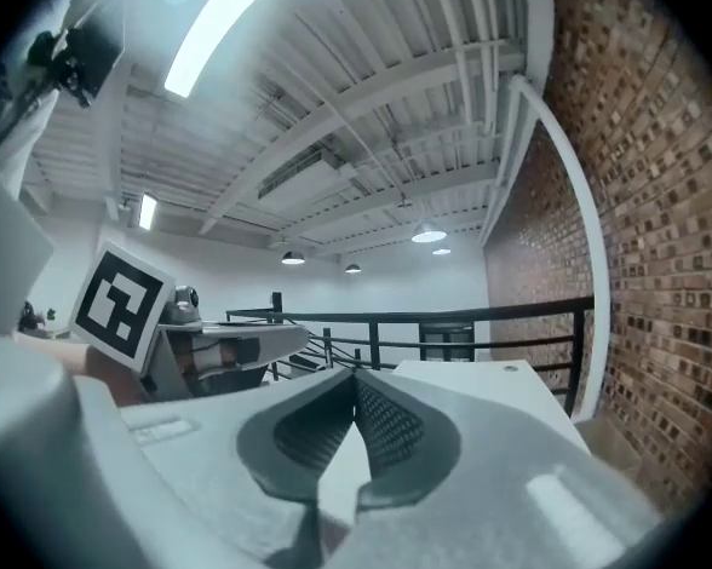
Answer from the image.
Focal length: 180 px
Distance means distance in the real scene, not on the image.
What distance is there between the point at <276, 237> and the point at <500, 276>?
5.607 m

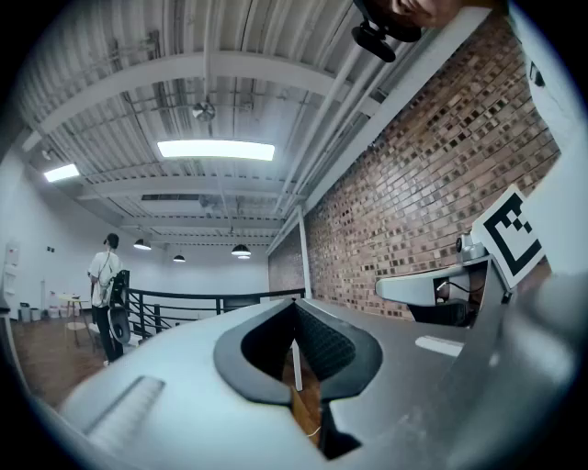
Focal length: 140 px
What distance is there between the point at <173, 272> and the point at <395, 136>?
8.694 m

